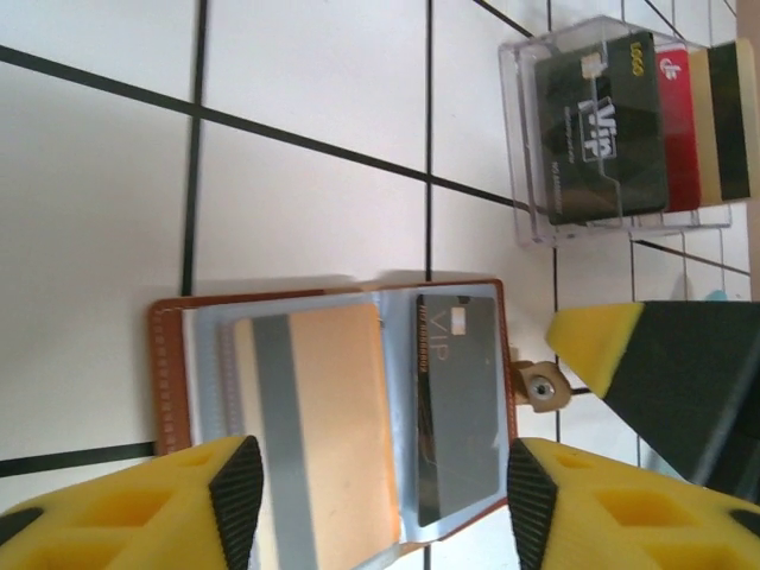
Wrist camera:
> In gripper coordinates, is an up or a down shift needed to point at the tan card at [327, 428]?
Down
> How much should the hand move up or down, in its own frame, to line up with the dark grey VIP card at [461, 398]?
5.5cm down
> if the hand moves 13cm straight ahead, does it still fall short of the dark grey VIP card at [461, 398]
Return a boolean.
False
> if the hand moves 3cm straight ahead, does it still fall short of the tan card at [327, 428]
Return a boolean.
True
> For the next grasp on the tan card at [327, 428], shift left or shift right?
left
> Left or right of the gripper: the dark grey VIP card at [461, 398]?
right
